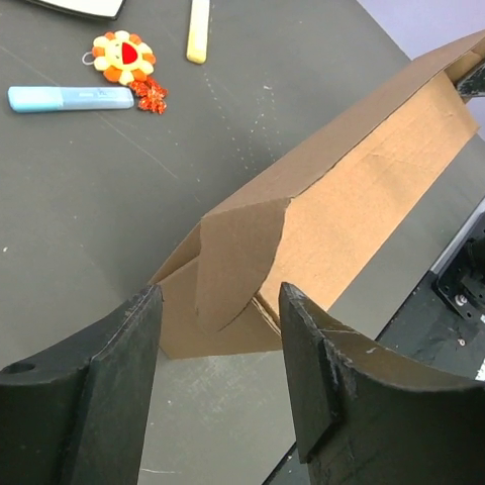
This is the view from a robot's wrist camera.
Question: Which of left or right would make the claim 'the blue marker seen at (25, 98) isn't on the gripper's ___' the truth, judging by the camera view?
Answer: Right.

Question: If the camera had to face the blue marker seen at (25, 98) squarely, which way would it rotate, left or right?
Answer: Left.

